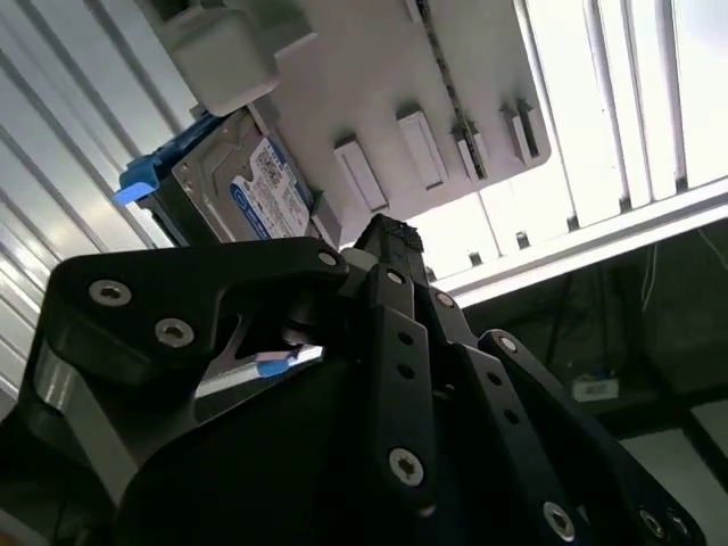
Query: Where in the image can you see the disk?
Result: 256,188
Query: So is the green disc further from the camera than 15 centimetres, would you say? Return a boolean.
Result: Green disc not found.
Query: Determine whether point 669,292 or point 315,440 is closer to the camera.
Result: Point 315,440.
Query: How far from the camera would you say point 551,82 is? Roughly is fine.
Result: 30 centimetres.
Query: what's the real distance the holder at pixel 375,92 to point 668,499
Roughly is fine.
Result: 27 centimetres.
